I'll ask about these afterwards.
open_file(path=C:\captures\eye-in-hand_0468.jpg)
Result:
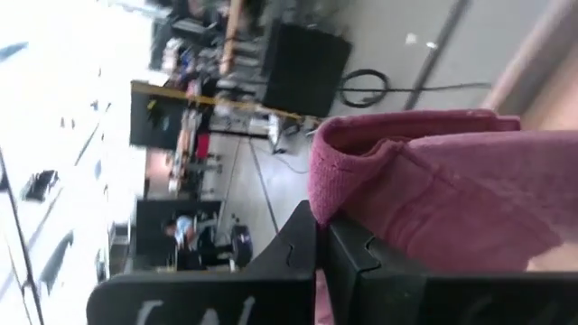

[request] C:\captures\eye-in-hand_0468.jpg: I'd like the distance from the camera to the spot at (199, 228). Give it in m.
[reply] 4.52 meters
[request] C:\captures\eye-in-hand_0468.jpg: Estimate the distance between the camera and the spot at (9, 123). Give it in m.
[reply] 2.83 meters
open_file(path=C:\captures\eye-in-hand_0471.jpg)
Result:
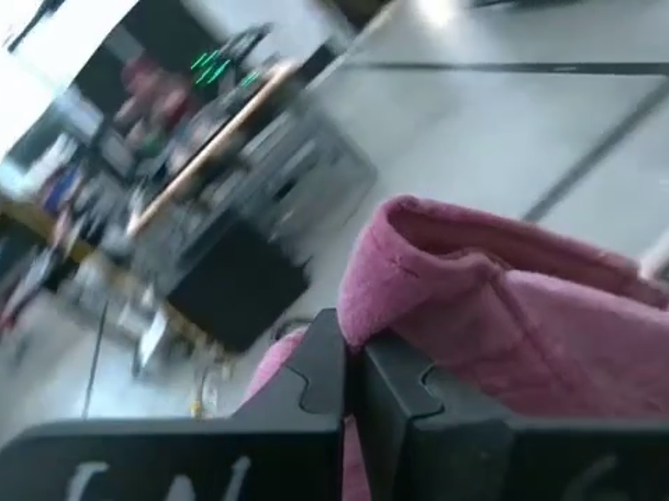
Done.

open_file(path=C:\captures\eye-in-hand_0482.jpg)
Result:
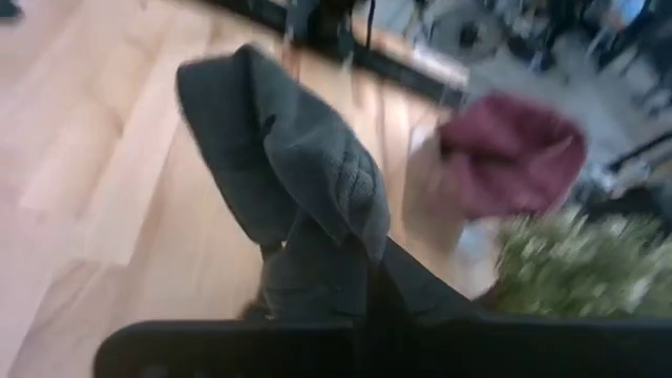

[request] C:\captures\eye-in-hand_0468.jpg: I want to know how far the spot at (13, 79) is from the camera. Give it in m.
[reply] 2.85 meters
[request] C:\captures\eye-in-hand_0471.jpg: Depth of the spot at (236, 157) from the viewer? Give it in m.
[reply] 2.69 meters
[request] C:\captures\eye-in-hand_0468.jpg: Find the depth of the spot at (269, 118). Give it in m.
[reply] 3.06 meters
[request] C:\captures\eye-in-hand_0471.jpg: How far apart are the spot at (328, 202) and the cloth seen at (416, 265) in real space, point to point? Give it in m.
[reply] 2.90 meters
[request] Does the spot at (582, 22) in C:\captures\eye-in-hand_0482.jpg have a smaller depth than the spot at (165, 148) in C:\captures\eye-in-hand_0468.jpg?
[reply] no
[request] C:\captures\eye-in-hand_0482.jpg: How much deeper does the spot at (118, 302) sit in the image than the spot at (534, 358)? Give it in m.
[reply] 0.23 meters
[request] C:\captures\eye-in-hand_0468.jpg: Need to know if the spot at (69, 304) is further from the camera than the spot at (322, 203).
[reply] yes
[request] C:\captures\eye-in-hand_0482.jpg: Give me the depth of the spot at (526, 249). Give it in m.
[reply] 0.31 meters
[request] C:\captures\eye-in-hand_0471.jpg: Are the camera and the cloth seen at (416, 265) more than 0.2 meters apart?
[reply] no
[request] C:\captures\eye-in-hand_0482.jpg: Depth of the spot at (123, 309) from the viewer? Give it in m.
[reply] 0.27 meters
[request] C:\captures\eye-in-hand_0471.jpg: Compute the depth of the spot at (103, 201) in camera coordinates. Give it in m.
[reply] 2.84 meters
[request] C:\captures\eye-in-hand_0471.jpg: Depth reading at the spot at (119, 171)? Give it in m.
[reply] 2.82 meters
